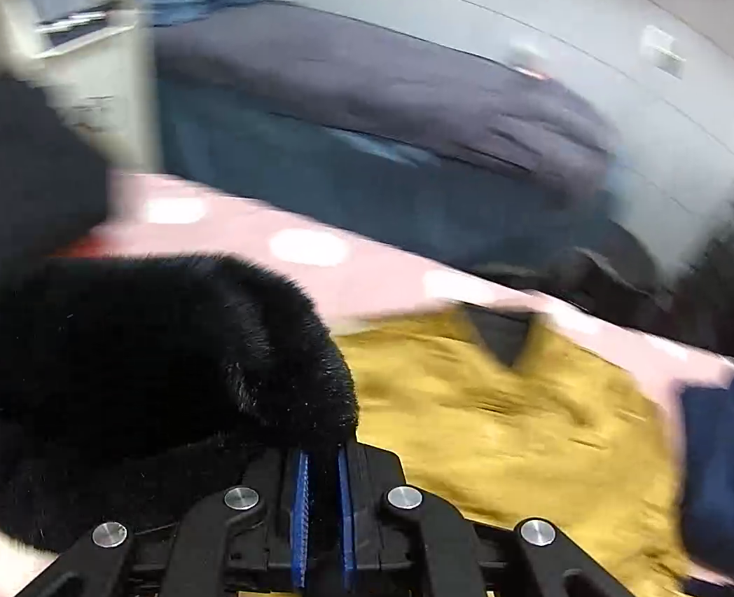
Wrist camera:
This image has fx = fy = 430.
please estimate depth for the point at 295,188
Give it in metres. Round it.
Somewhere near 1.19m.

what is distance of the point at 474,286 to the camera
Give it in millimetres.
Its depth is about 579mm.

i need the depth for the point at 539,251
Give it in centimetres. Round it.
Approximately 98cm.

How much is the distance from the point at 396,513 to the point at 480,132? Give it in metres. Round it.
approx 0.89m

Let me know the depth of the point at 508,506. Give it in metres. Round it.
It's 0.35m away.

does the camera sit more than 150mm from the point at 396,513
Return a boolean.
false

